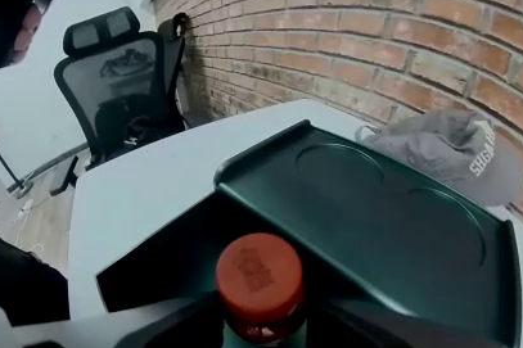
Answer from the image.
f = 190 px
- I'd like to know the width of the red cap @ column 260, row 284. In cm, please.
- ~4 cm
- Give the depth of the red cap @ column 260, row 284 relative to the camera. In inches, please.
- ~3 in
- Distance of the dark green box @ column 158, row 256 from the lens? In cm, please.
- ~15 cm
